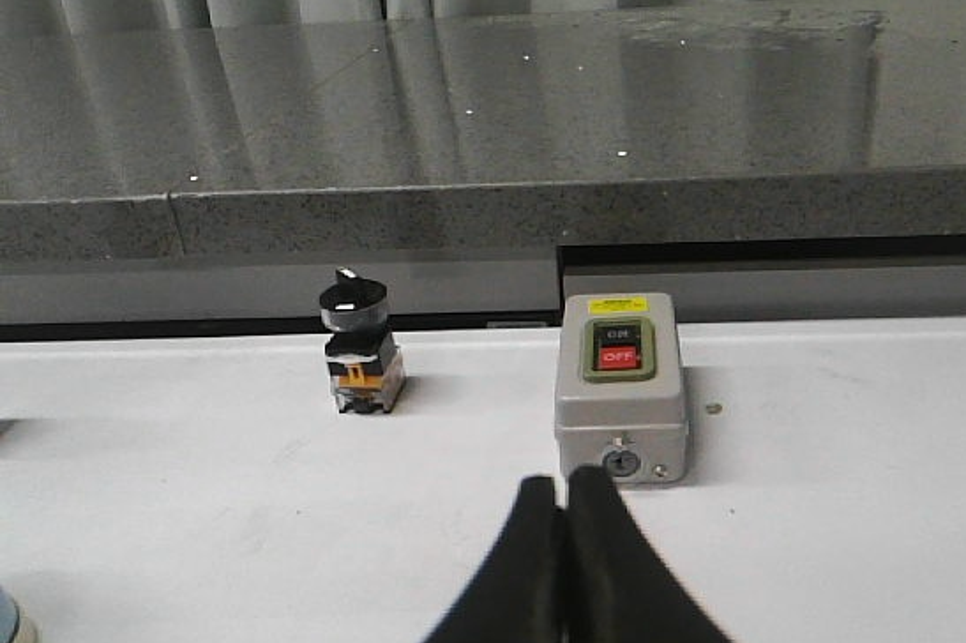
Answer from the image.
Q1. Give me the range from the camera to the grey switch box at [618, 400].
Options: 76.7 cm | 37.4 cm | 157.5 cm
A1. 37.4 cm

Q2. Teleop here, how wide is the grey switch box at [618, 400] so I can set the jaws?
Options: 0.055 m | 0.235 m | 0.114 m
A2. 0.055 m

